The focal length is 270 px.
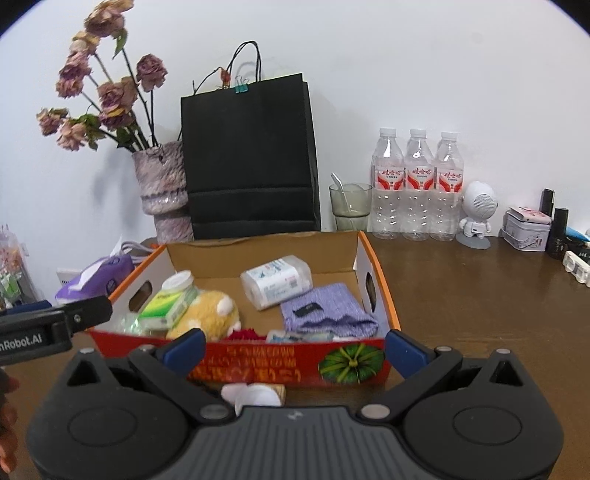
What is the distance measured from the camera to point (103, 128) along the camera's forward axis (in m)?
0.448

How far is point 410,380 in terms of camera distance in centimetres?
6.9

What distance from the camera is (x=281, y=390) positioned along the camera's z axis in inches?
9.38

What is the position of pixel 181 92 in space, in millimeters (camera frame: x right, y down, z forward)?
(-269, -405, 505)

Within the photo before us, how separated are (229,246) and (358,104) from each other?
1.223 ft

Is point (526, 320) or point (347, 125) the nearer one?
point (526, 320)

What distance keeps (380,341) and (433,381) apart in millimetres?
149

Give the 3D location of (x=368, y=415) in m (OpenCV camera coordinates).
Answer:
(0.016, 0.034, 0.055)

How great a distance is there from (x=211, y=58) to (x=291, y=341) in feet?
1.974

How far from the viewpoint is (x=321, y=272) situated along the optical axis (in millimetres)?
438

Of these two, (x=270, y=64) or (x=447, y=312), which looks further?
(x=270, y=64)

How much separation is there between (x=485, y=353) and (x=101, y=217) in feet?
3.345

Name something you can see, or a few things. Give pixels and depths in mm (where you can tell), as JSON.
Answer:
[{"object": "table", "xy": [479, 314], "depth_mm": 312}, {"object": "yellow plush toy", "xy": [210, 314], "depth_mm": 283}, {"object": "folded purple knit cloth", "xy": [325, 310]}, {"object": "cardboard box", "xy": [372, 266], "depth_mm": 323}]

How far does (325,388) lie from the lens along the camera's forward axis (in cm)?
24.9

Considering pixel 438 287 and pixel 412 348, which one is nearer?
pixel 412 348

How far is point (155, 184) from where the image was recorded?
499 millimetres

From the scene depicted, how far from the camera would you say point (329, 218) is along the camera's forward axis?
1.937 feet

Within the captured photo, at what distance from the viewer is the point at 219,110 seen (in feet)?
1.416
